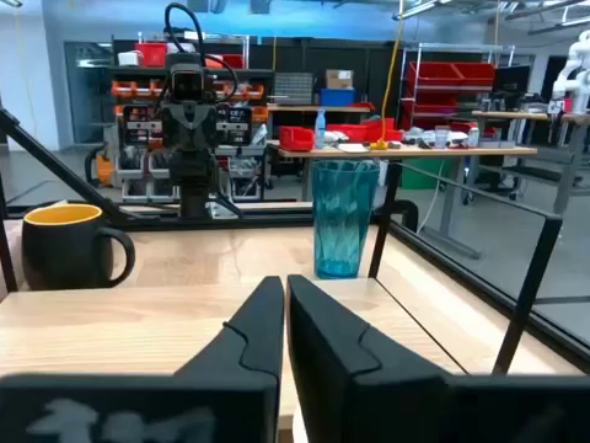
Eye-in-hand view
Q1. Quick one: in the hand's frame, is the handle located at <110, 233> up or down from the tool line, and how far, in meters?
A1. The up/down offset of the handle located at <110, 233> from the tool axis, in the gripper's frame, is 0.120 meters down.

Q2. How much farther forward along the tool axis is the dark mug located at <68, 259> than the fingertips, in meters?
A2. Looks like 0.311 meters.

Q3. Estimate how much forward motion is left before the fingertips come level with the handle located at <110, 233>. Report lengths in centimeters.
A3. 33.9 centimeters or so.

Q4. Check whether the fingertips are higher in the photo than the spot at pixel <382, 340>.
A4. Yes.

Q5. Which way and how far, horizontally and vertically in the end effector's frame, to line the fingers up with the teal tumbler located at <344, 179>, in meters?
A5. Shift 0.118 meters to the right and 0.071 meters down.

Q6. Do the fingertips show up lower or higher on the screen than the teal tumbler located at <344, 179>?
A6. In the image, the fingertips appear lower than the teal tumbler located at <344, 179>.

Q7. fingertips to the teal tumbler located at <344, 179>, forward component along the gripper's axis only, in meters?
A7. Close to 0.403 meters.

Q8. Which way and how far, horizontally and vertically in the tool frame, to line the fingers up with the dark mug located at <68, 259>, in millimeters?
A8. Aligning the claw with the dark mug located at <68, 259> in the end effector's frame takes 210 millimeters to the left and 140 millimeters down.

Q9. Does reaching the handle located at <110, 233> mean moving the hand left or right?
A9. My answer: left.

